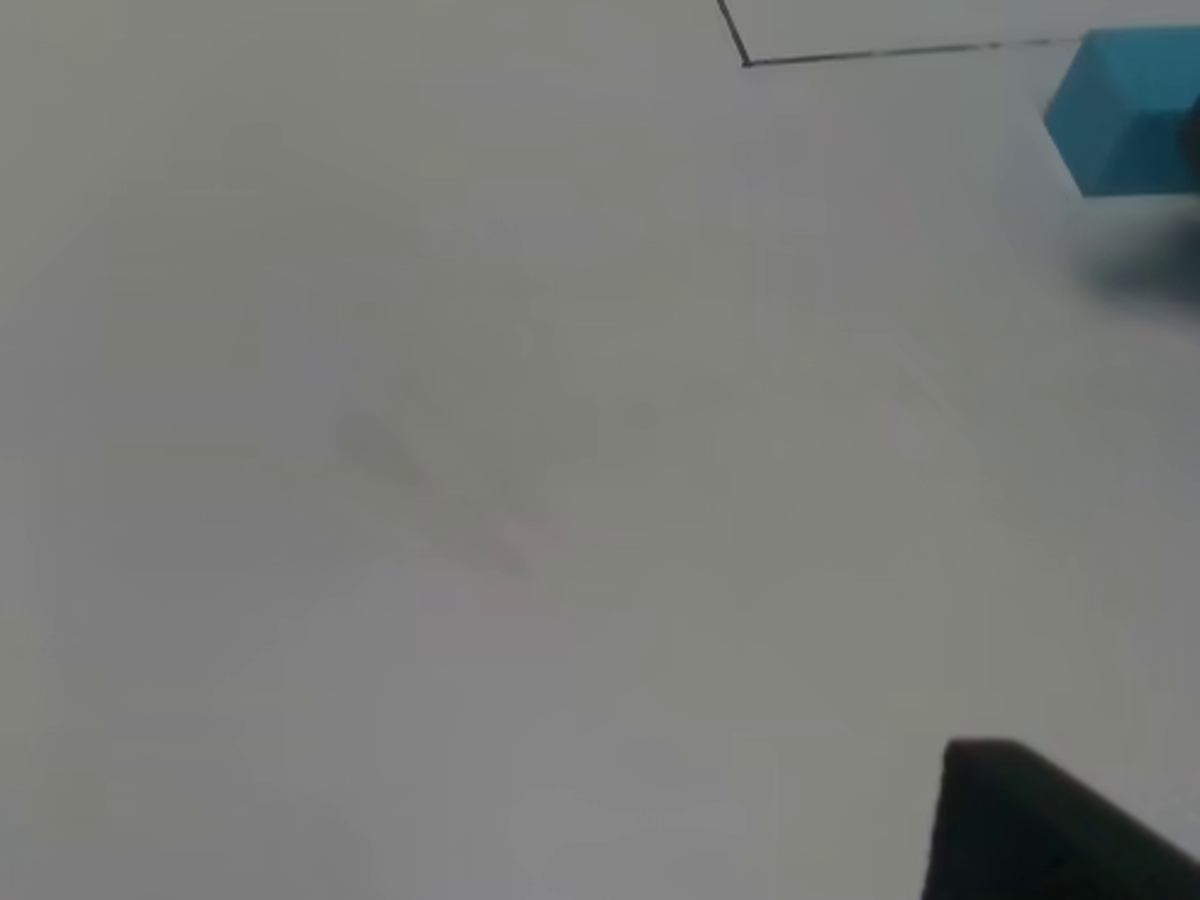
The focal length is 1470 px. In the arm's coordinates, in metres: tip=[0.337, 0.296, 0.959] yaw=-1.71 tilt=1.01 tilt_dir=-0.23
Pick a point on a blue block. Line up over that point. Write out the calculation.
Blue block: pixel (1120, 108)
Going straight down, the gripper lands: below the image
Error right in the image ≈ 0.253 m
Error up in the image ≈ 0.316 m
Image right, in the arm's axes = (cos(yaw), sin(yaw)) = (cos(-1.71), sin(-1.71)) = (-0.139, -0.990)
Image up, in the arm's axes = (-sin(yaw), cos(yaw)) = (0.990, -0.139)
Move = error right · image right + error up · image up = 0.253 · (-0.139, -0.990) + 0.316 · (0.990, -0.139) = (0.278, -0.294) m
New position = tip + move = (0.337, 0.296) + (0.278, -0.294) = (0.615, 0.002) m
Distance to move = √(0.278² + (-0.294)²) = 0.405 m
Lined up to begin with (within 0.02 m)? 0.405 ≥ 0.02, so no
